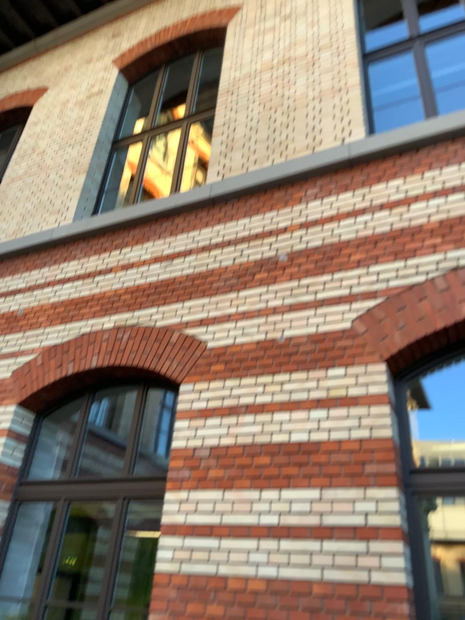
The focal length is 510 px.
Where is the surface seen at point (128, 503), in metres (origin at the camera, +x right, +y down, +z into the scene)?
(-0.78, 1.51, 3.85)

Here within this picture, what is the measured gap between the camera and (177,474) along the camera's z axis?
11.6 feet

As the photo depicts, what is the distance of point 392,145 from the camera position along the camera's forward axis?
4156 millimetres

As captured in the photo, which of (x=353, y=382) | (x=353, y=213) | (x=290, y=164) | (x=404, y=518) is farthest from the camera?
(x=290, y=164)

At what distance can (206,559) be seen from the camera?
3.13m

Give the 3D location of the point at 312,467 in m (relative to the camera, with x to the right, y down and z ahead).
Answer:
(0.50, 1.02, 3.17)

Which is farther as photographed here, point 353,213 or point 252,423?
point 353,213

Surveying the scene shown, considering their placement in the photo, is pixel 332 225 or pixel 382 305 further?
pixel 332 225

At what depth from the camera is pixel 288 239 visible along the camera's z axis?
4.22 metres

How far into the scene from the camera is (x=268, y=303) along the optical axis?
156 inches

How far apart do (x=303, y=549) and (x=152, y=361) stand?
190cm

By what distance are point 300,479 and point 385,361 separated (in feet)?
3.04

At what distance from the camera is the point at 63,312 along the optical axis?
4.98m

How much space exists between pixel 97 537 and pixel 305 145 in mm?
3790

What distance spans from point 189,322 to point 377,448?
181 centimetres

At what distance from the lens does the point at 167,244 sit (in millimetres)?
4828

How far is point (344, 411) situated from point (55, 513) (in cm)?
244

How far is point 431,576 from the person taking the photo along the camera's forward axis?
2678 mm

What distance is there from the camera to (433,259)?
3547mm

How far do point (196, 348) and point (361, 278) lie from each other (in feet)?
4.50

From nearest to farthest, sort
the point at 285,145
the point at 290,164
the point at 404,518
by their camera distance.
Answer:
the point at 404,518 → the point at 290,164 → the point at 285,145

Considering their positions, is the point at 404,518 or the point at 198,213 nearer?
the point at 404,518

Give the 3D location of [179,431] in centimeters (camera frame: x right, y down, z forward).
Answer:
(-38, 93, 371)
